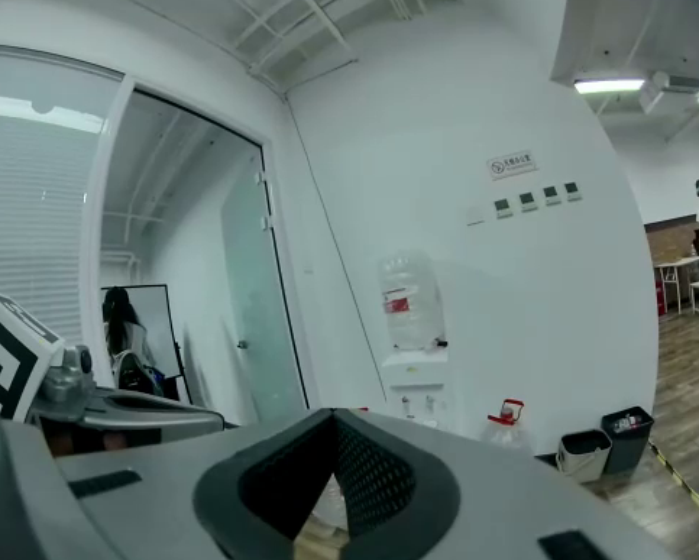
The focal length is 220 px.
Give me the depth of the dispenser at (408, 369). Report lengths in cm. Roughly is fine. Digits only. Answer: 89
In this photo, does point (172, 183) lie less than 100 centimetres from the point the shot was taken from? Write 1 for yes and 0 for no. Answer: 0
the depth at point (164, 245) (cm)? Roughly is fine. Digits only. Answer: 244
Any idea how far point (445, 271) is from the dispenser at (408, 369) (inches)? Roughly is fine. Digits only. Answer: 21
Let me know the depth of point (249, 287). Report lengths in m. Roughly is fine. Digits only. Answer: 1.47
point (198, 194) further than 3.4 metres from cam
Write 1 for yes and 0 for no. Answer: 0
